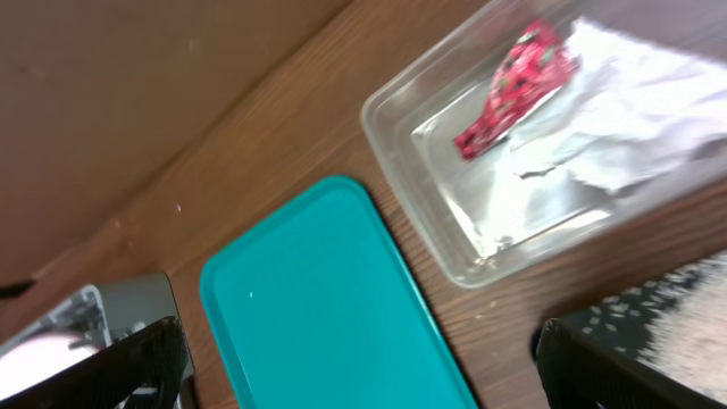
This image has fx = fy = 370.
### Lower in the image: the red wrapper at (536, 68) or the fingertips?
The fingertips

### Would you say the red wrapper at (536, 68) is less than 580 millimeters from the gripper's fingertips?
Yes

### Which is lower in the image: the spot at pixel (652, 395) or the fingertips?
The spot at pixel (652, 395)

